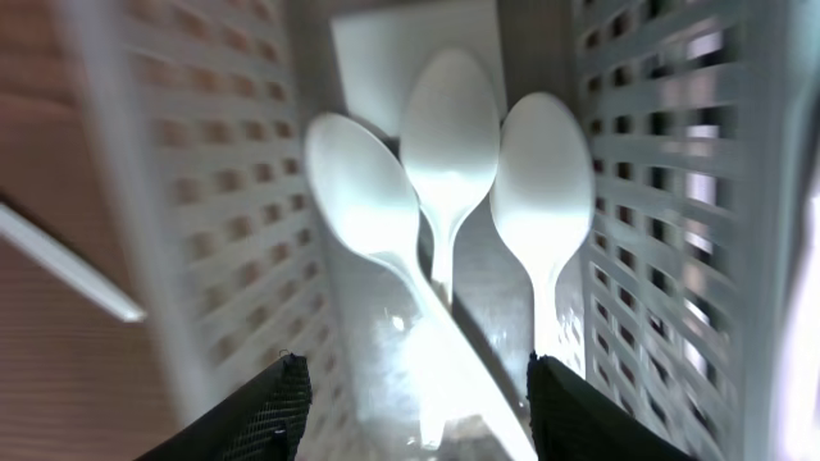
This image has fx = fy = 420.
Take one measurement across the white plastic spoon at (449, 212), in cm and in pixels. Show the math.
Physical size ≈ 9.9 cm
Opposite edges: (449, 50), (449, 305)
Size in the image = 305 − 50 = 255 px
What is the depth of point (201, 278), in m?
0.10
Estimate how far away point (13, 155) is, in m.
0.18
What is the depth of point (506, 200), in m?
0.15
